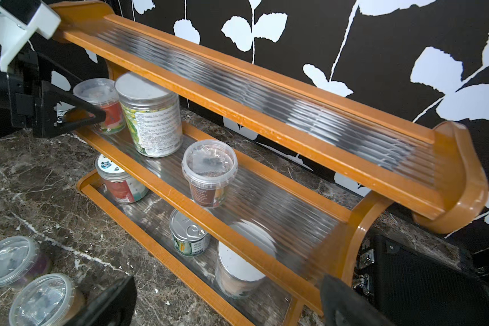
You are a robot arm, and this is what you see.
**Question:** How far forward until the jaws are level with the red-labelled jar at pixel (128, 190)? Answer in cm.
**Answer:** 27.1 centimeters.

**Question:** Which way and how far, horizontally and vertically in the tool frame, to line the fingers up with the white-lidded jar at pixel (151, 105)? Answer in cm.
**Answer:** Left 10.0 centimeters and up 5.1 centimeters.

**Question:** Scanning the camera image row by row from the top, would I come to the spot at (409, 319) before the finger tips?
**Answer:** No.

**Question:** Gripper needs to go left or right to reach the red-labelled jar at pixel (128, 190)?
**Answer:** Left.

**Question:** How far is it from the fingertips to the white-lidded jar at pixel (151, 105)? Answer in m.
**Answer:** 0.230 meters.

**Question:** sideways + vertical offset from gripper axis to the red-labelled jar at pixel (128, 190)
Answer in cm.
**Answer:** Left 20.0 centimeters and down 11.1 centimeters.

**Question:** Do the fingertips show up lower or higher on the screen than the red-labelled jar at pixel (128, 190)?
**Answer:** Lower.

